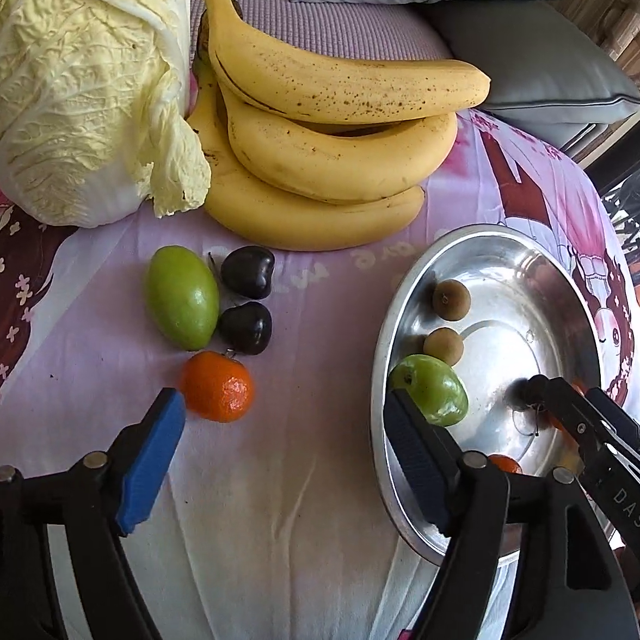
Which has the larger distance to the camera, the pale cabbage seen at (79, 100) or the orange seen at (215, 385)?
The orange
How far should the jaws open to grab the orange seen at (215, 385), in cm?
3.6cm
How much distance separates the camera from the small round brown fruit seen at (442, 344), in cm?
18.2cm
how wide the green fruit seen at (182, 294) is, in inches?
1.5in
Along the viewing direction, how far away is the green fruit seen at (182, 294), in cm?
15.5cm
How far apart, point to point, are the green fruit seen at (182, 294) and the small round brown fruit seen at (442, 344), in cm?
14.8cm
